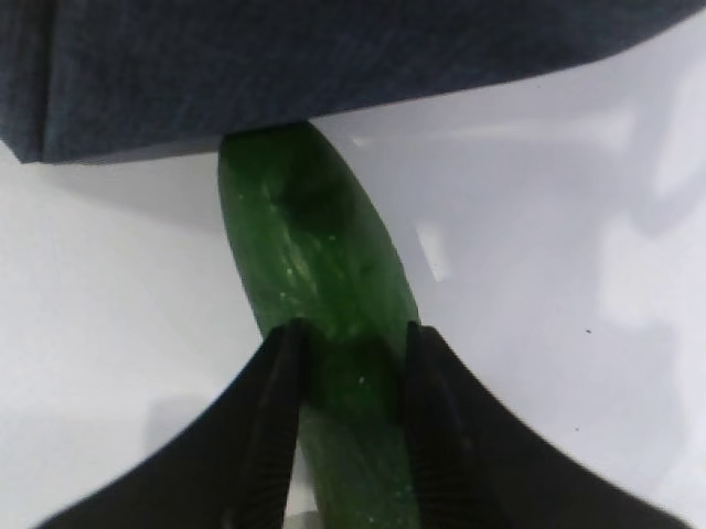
(1) Verify: TCP axis passes within 1 cm of the cucumber at column 317, row 259.
Solution: no
(2) what depth is the cucumber at column 317, row 259 at
Answer in cm.
Solution: 11.2
